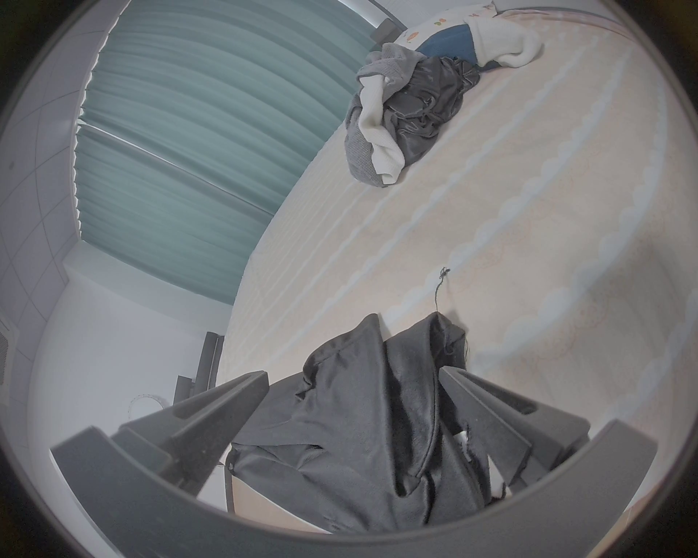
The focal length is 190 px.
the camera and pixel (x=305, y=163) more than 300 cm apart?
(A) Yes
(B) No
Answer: B
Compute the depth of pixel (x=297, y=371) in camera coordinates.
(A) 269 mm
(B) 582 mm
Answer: A
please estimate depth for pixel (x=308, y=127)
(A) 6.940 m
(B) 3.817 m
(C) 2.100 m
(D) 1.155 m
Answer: D
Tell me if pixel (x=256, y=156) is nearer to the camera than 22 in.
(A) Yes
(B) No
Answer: B
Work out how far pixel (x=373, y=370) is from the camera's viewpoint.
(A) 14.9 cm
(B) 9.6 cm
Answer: A
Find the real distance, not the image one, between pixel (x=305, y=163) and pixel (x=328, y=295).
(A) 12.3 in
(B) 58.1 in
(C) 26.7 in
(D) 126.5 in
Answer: B
